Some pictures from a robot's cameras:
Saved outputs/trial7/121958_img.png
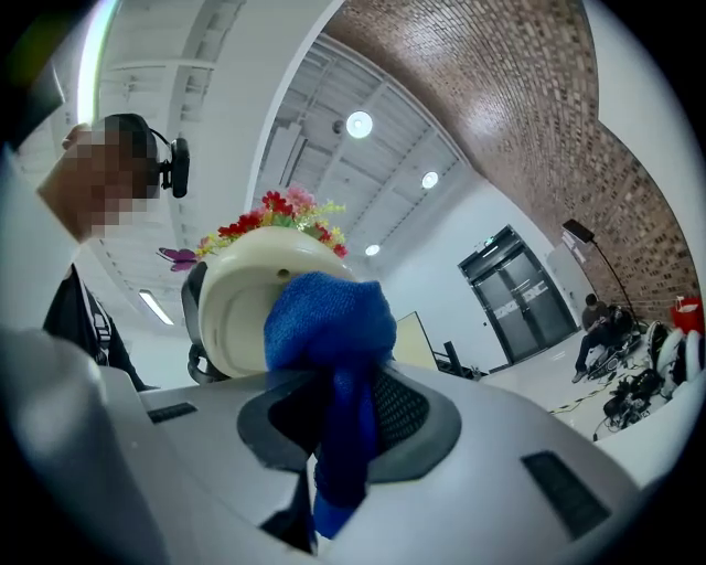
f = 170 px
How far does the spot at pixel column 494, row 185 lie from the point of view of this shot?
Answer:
3.56 meters or so.
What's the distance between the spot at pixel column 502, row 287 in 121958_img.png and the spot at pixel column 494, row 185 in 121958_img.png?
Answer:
About 2.89 meters, straight-line.
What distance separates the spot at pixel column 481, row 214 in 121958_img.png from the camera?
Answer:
Close to 3.99 meters.
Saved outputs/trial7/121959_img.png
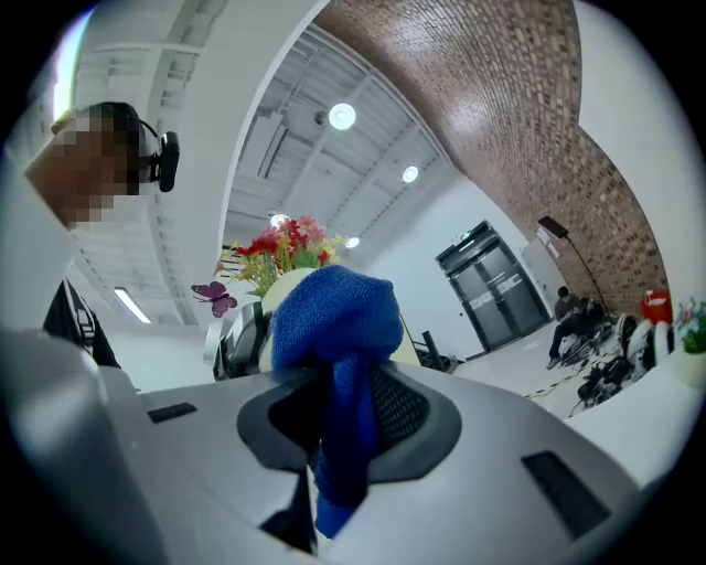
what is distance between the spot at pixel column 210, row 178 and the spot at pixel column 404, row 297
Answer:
Close to 5.63 meters.
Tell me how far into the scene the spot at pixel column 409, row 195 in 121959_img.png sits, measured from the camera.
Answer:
Looks like 5.54 meters.
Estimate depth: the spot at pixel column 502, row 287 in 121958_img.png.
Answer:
It's about 3.53 meters away.
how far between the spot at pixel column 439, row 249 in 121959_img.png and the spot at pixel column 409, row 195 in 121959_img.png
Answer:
They're about 2.32 meters apart.
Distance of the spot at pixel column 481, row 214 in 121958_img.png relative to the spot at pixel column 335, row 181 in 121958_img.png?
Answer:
I get 4.36 meters.
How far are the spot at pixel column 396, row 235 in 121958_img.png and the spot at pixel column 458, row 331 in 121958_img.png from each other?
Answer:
Straight line: 4.19 meters.
